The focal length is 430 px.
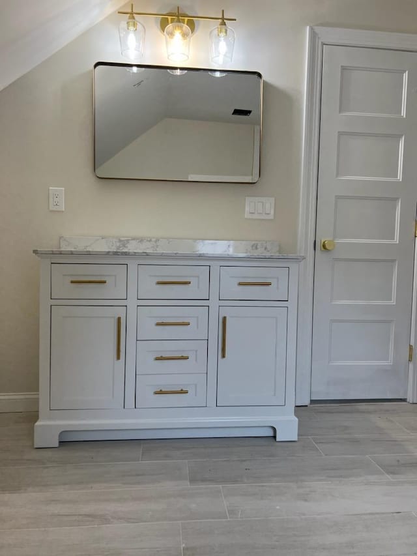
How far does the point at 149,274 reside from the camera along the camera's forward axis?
1.83m

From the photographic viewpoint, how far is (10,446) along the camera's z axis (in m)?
1.82

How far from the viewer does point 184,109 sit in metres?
2.18

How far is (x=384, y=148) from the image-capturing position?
7.78ft

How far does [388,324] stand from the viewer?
245 cm

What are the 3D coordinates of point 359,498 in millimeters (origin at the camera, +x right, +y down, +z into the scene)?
(527, 767, 1486)

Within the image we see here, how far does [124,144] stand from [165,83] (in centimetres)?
37

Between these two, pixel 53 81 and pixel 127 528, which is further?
pixel 53 81

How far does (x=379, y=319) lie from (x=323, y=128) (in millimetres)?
1109

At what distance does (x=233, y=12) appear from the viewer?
2.21 metres

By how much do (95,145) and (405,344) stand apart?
2.03 m

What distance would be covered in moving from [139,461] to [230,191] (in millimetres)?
1385

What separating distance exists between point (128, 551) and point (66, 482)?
1.49 ft

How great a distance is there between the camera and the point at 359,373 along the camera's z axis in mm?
2430

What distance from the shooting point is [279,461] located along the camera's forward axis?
1732mm

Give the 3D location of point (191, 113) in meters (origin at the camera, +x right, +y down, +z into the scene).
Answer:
(-0.09, -0.85, 2.19)

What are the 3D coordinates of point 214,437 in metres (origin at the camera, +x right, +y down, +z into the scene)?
(0.03, 0.72, 1.94)

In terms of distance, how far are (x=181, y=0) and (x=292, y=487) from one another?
230 cm

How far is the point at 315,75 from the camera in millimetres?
2275

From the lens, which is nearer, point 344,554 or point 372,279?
point 344,554
